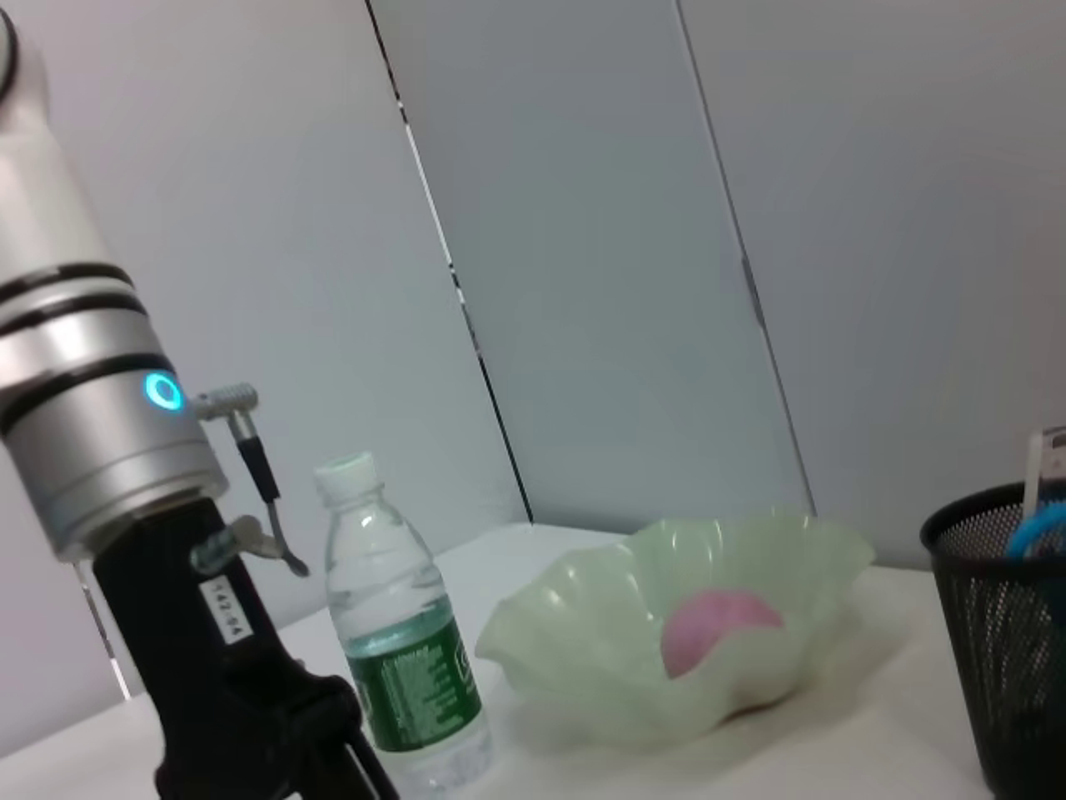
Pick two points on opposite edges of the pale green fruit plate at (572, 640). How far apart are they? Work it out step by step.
Physical size ≈ 19.3 cm
Opposite edges: (512, 685), (868, 564)
Size in pixels = √((868 − 512)² + (685 − 564)²) = 376 px
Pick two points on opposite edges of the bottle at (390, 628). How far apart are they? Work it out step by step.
Physical size ≈ 5.7 cm
Opposite edges: (342, 644), (449, 610)
Size in pixels = √((449 − 342)² + (644 − 610)²) = 112 px
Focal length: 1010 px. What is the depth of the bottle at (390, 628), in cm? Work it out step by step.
Depth = focal length × physical size / size in pixels = 1010 × 5.7 / 112 = 51.4 cm
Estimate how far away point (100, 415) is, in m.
0.352
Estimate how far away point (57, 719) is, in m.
0.816
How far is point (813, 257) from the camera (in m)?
0.608
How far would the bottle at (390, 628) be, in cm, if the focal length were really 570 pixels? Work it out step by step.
Depth = focal length × physical size / size in pixels = 570 × 5.7 / 112 = 29.0 cm
